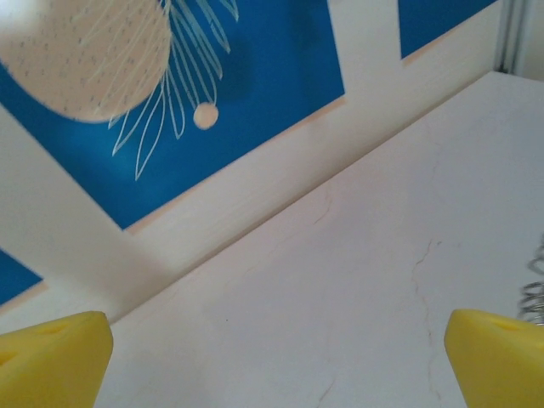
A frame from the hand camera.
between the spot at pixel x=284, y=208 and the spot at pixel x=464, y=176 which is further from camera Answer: the spot at pixel x=284, y=208
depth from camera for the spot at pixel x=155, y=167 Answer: roughly 0.466 m
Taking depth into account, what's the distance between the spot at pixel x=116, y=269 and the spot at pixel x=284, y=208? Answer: roughly 0.298 m
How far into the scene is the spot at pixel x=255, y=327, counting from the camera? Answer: roughly 0.458 m
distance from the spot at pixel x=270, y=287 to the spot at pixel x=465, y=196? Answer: roughly 0.320 m
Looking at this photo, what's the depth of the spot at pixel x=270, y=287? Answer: roughly 0.495 m
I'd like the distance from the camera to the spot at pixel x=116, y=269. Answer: roughly 0.515 m
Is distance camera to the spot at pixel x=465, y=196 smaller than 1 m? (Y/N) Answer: Y
